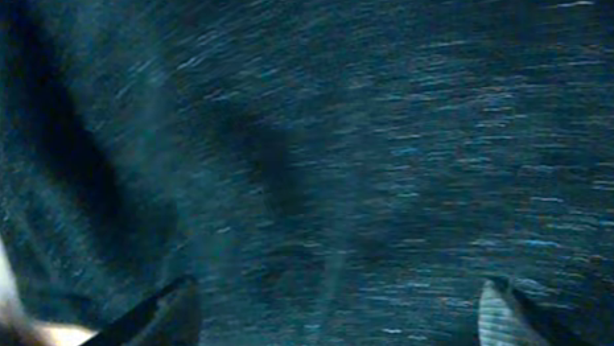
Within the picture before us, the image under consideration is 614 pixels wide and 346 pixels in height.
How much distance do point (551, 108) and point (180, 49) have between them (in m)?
0.18

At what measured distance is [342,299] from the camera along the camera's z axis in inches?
8.84

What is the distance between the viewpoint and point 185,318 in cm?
8.9

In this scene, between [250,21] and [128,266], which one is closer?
[250,21]

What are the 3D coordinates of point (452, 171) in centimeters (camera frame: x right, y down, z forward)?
(6.1, -0.1, 17.5)

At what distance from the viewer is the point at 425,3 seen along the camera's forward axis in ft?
0.52

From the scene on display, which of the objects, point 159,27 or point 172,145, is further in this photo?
point 172,145

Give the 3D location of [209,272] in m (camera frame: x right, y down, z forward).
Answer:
(-0.058, 0.060, 0.268)

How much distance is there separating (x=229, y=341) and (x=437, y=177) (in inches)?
6.95

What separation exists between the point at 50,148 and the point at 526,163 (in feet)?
0.90

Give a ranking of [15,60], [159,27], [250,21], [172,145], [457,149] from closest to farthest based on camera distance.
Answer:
[457,149] → [250,21] → [159,27] → [172,145] → [15,60]

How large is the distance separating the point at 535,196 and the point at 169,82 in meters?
0.19

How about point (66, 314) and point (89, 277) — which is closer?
point (89, 277)

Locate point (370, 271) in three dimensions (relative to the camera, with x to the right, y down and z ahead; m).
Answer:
(0.032, 0.048, 0.211)

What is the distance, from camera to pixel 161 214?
0.892ft

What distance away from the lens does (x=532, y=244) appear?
16.7 centimetres

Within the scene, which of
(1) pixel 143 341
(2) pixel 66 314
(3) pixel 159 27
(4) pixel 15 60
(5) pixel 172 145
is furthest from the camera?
(2) pixel 66 314

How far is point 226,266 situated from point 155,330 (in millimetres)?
188

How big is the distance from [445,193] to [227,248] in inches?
5.25

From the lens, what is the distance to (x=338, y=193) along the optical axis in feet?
0.68

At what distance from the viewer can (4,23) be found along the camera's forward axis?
279 mm

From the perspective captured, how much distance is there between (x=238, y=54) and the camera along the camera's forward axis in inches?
8.35

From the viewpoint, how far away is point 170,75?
0.24 metres
